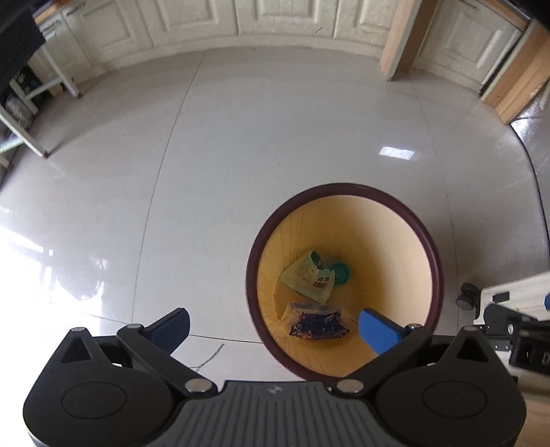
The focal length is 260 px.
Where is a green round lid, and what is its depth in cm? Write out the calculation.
Position in the image: (341, 273)
Edge pixels: (337, 262), (344, 284)
Size in pixels = √((344 − 337)² + (284 − 262)²) = 23 px
Physical size ≈ 4.9 cm
Distance = focal length × physical size / size in pixels = 260 × 4.9 / 23 = 55.4 cm
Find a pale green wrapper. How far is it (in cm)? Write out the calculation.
Position in the image: (307, 276)
Edge pixels: (292, 263), (332, 288)
Size in pixels = √((332 − 292)² + (288 − 263)²) = 47 px
Physical size ≈ 9.5 cm
Distance = focal length × physical size / size in pixels = 260 × 9.5 / 47 = 52.6 cm
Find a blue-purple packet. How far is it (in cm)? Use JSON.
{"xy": [318, 323], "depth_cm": 46.8}
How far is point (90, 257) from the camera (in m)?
0.56
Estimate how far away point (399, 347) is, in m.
0.08
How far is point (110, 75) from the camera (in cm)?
75.7
